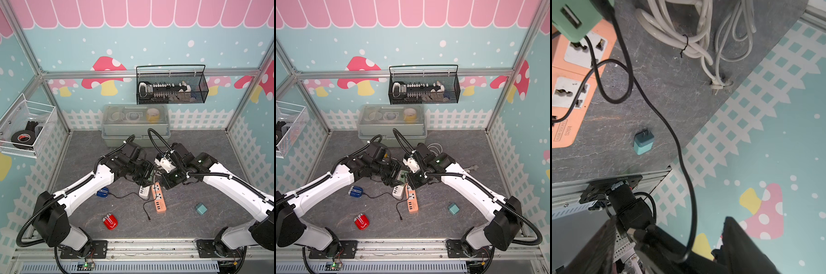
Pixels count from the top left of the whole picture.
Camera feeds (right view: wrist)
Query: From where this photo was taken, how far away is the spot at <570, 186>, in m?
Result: 0.311
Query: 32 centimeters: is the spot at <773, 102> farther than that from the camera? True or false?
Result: true
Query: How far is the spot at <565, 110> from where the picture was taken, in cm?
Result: 16.9
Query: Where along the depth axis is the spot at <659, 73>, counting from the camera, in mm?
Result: 284
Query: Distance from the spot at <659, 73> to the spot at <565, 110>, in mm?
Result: 163
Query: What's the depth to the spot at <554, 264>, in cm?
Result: 53.2
